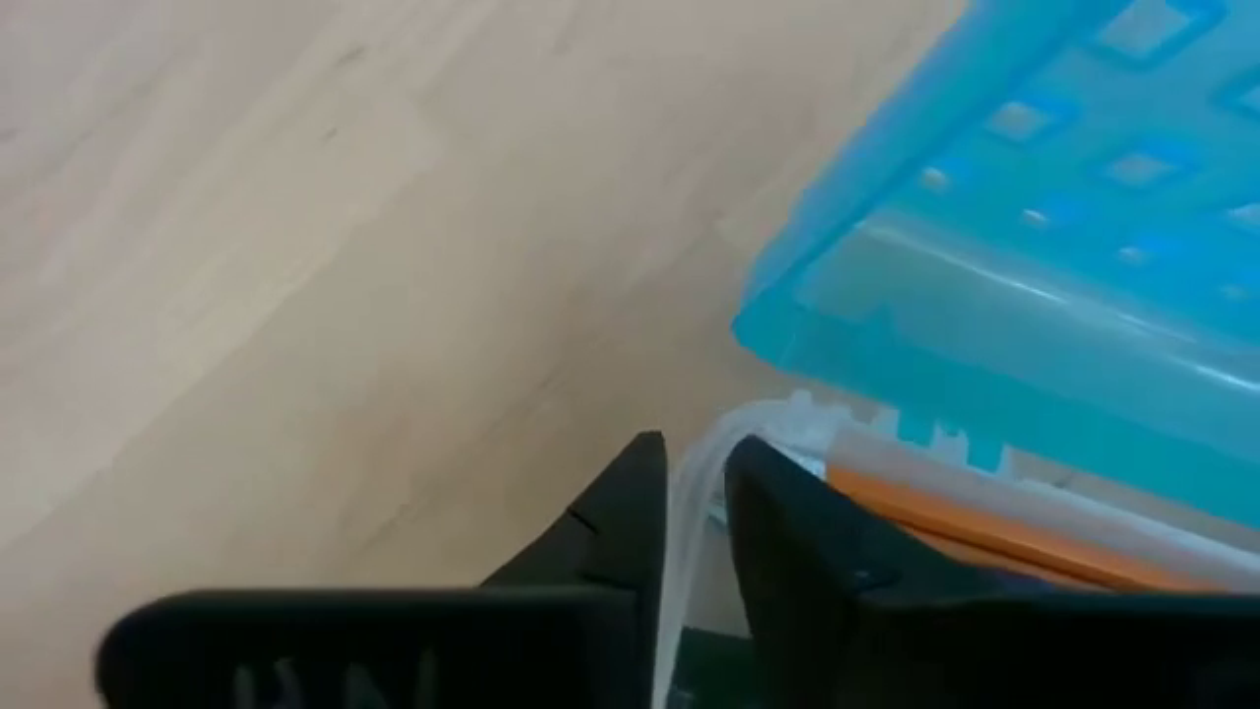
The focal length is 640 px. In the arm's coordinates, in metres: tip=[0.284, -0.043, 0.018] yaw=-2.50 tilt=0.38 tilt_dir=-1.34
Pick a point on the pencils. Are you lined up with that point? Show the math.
Pencils: pixel (985, 530)
Spot straight below the gripper: (671, 454)
Error right in the picture ~ 0.066 m
Error up in the picture ~ -0.017 m
Picture right, in the arm's axes = (cos(yaw), sin(yaw)) = (cos(-2.50), sin(-2.50)) = (-0.801, -0.598)
Picture up, in the arm's axes = (-sin(yaw), cos(yaw)) = (0.598, -0.801)
Move = error right * picture right + error up * picture up = 0.066 * (-0.801, -0.598) + (-0.017) * (0.598, -0.801) = (-0.063, -0.026) m
Target = tip + move = (0.284, -0.043) + (-0.063, -0.026) = (0.221, -0.069) m
Length of the move = sqrt((-0.063)**2 + (-0.026)**2) = 0.068 m
Lined up (within 0.02 m)? 0.068 >= 0.02, so no
